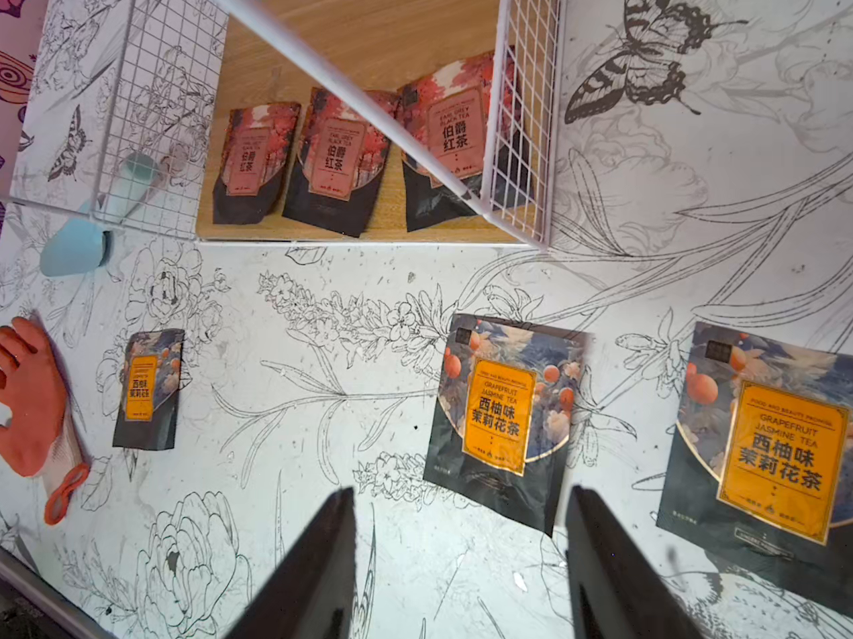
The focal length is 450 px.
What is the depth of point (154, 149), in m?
0.443
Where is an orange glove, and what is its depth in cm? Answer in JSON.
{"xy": [35, 440], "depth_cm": 44.1}
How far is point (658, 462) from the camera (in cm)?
21.2
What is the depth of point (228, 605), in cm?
31.7
